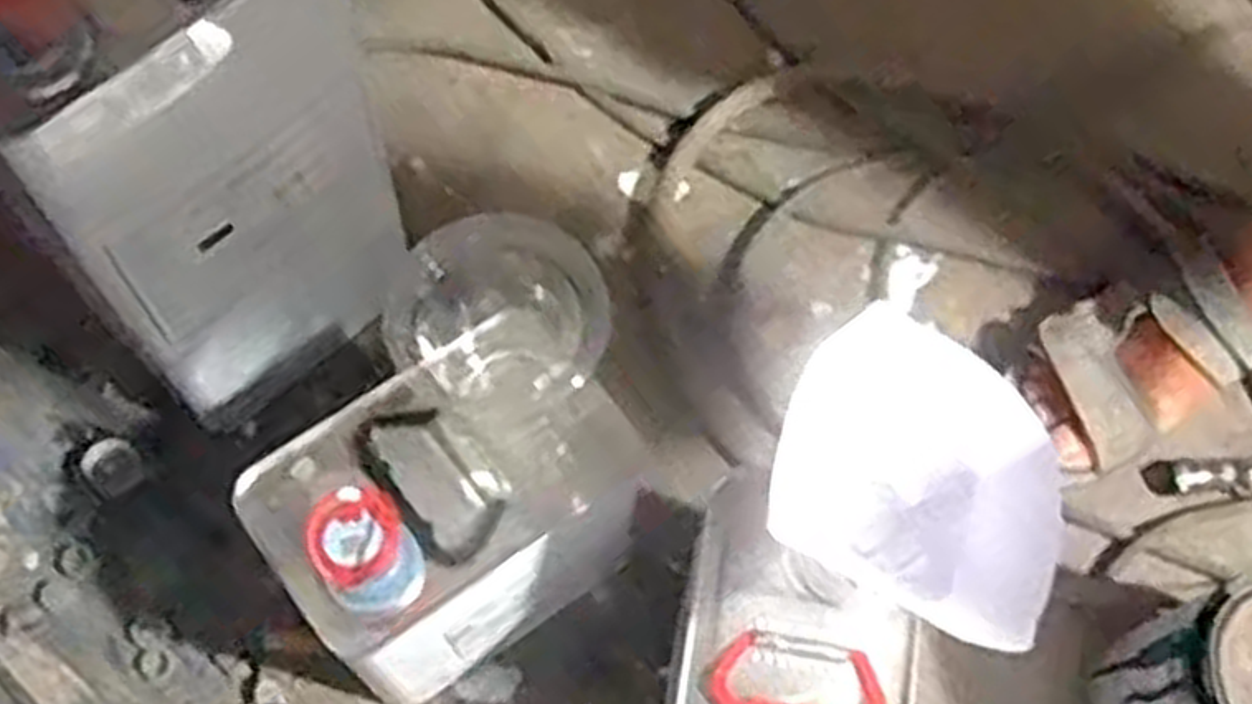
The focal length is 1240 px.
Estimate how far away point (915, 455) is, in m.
0.486
